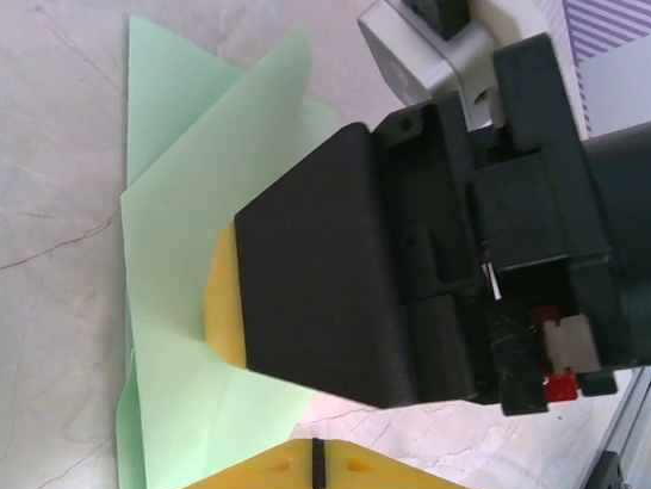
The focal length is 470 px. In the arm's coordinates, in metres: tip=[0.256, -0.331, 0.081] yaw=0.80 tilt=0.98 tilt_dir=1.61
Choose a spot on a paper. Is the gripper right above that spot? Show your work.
Paper: at (209, 414)
Going straight down, the gripper lands at: (162, 437)
Error right in the picture: about 0.015 m
Error up in the picture: about 0.006 m
Picture right, in the arm's axes = (cos(yaw), sin(yaw)) = (cos(0.80), sin(0.80)) = (0.697, 0.717)
Picture up, in the arm's axes = (-sin(yaw), cos(yaw)) = (-0.717, 0.697)
Move = error right * picture right + error up * picture up = 0.015 * (0.697, 0.717) + 0.006 * (-0.717, 0.697) = (0.006, 0.015) m
Goal = tip + move = (0.256, -0.331) + (0.006, 0.015) = (0.262, -0.316) m
Distance to move = sqrt(0.006^2 + 0.015^2) = 0.016 m
Lined up (within 0.02 m)? 0.016 < 0.02, so yes
